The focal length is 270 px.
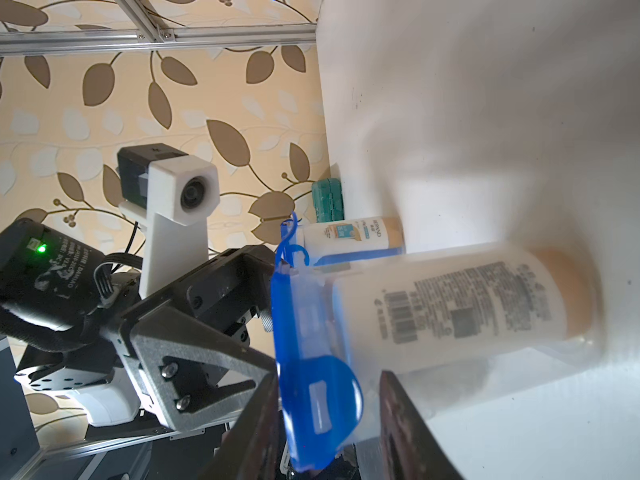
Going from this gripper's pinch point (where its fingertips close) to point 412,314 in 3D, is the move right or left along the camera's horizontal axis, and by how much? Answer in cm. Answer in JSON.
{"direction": "right", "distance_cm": 3.6}

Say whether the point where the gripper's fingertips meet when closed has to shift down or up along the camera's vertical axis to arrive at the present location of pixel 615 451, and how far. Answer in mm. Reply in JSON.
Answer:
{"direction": "down", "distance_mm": 42}

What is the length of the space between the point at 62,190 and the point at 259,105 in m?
0.568

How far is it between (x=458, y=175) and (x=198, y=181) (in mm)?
177

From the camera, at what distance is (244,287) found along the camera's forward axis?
0.736ft

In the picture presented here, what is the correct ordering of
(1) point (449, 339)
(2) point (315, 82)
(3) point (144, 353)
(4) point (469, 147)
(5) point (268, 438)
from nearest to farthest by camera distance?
(5) point (268, 438), (1) point (449, 339), (3) point (144, 353), (4) point (469, 147), (2) point (315, 82)

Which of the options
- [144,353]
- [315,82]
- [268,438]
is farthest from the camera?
[315,82]

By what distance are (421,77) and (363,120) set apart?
0.161 metres

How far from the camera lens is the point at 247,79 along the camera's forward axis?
0.739 m

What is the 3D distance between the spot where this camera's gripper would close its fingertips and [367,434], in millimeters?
26

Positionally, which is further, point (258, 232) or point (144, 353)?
point (258, 232)

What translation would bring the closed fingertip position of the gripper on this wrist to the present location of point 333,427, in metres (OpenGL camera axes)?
(0.003, -0.014, -0.002)

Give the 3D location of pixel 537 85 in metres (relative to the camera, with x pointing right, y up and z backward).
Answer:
(0.105, 0.070, -0.127)

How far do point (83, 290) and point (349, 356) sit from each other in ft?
0.687

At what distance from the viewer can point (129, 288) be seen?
0.222m

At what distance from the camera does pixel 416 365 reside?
109mm

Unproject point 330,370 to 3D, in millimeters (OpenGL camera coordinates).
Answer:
(4, -45, -101)

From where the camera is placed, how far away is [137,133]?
28.66 inches

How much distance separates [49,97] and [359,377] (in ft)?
3.289

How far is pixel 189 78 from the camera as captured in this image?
2.375ft

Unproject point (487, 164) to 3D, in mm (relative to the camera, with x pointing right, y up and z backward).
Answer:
(105, 44, -166)

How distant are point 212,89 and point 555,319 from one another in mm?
844

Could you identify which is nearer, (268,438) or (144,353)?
(268,438)

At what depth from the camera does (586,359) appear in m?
0.129

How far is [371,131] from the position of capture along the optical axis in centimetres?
35.7

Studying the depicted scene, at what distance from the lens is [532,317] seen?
0.116 meters

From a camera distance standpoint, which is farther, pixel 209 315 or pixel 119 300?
pixel 119 300
